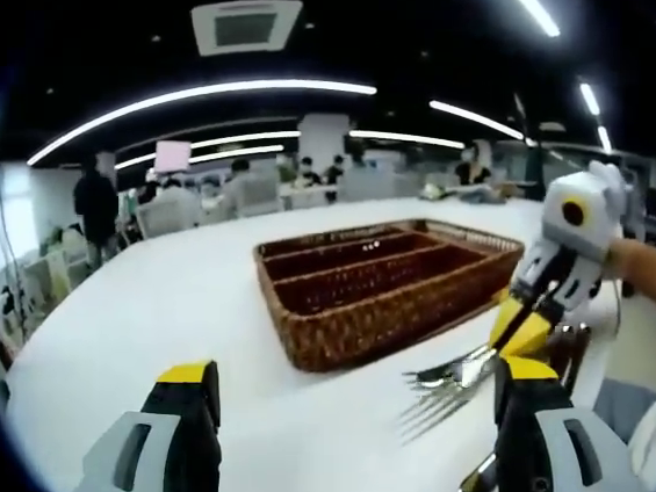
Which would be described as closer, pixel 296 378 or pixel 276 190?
pixel 296 378

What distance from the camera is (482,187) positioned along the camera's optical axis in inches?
44.34

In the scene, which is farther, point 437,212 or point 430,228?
point 437,212

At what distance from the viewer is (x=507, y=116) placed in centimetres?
309.6

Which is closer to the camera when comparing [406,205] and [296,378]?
[296,378]

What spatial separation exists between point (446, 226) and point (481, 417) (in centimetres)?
39.4

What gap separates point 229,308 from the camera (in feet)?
0.974

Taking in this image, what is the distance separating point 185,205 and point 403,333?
2.086m

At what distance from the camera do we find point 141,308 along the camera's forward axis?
297mm

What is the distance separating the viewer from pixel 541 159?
1.215 metres

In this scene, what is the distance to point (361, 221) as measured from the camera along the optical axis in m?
0.776

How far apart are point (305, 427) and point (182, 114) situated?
15.756 ft

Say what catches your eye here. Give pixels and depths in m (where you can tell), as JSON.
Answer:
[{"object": "brown wicker cutlery basket", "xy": [381, 281], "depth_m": 0.294}, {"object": "black handle", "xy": [480, 478]}, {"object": "fork", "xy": [448, 377], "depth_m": 0.154}, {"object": "table", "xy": [184, 298], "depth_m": 0.332}]

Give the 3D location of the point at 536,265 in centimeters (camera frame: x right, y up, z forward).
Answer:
(18.9, -1.5, 16.4)

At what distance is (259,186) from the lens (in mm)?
2370

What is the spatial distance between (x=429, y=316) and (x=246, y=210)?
236.3 centimetres

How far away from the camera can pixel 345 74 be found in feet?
9.653

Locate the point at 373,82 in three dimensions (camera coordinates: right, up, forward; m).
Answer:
(0.634, 2.496, 3.110)
